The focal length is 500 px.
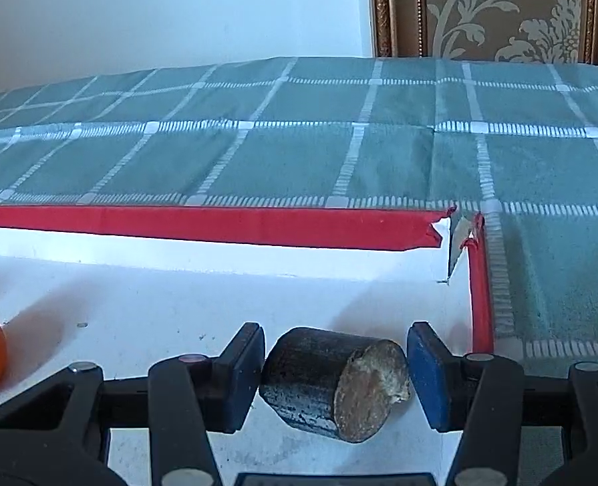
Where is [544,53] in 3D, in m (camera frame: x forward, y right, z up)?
(0.702, 0.398, 0.306)

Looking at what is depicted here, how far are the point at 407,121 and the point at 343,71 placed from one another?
13.4 centimetres

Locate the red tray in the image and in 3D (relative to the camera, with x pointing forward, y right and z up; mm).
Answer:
[207,226], at (236, -44, 7)

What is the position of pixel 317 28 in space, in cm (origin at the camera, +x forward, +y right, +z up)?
(75.8, 2.6, 34.6)

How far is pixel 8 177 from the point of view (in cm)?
38.5

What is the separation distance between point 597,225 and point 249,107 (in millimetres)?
299

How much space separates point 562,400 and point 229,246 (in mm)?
179

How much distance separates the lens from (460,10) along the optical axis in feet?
2.18

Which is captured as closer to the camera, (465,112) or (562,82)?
(465,112)

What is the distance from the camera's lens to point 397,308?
210 mm

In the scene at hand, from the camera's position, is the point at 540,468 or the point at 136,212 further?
the point at 136,212

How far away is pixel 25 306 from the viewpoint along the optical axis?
24.1 centimetres

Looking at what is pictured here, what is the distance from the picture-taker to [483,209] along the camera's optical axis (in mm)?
268

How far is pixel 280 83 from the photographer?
18.13 inches

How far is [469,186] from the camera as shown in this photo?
288mm

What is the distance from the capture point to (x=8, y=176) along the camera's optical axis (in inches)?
15.29

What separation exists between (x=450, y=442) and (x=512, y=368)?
80 millimetres

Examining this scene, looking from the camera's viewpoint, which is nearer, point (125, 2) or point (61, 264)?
point (61, 264)
